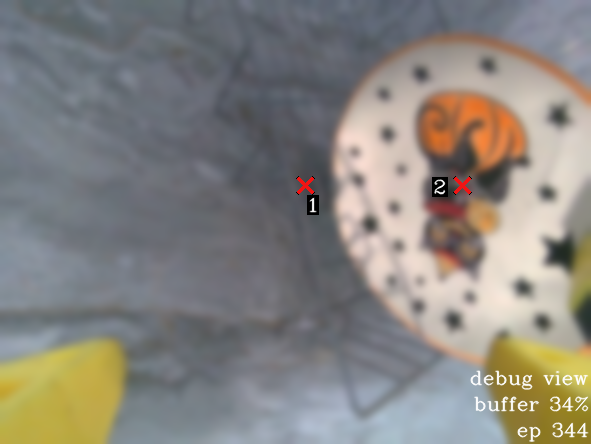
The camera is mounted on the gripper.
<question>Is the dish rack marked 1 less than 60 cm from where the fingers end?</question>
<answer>yes</answer>
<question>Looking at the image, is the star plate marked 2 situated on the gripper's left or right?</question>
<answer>right</answer>
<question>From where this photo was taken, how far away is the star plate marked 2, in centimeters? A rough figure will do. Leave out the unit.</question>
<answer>24</answer>
